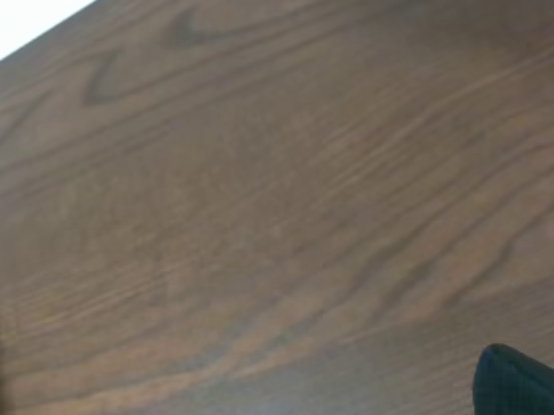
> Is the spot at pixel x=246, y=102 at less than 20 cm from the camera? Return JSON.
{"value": false}
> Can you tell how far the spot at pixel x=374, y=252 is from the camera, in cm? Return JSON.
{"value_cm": 33.6}
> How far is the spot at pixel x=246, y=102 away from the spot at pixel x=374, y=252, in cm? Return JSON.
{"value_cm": 14.4}
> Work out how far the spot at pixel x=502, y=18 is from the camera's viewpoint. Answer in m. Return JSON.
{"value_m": 0.344}
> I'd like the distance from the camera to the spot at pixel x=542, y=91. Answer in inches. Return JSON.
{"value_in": 12.9}
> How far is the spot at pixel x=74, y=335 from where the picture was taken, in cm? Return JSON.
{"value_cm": 38.9}
